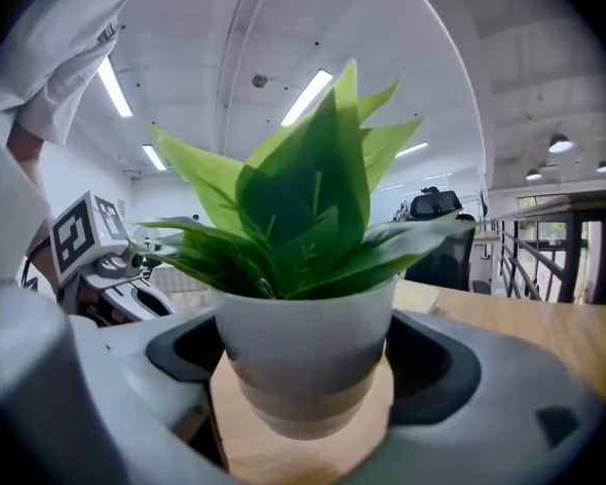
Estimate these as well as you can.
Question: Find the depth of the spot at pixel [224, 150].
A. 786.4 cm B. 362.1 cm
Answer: B. 362.1 cm

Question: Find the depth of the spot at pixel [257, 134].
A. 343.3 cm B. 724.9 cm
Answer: A. 343.3 cm

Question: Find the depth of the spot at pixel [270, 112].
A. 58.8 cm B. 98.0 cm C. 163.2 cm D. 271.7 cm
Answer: D. 271.7 cm

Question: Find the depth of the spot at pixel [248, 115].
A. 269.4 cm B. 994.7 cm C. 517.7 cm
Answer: A. 269.4 cm

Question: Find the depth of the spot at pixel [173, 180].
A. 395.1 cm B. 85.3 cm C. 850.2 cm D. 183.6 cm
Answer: A. 395.1 cm

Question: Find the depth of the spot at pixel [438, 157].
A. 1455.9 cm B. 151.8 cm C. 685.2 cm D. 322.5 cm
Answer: D. 322.5 cm

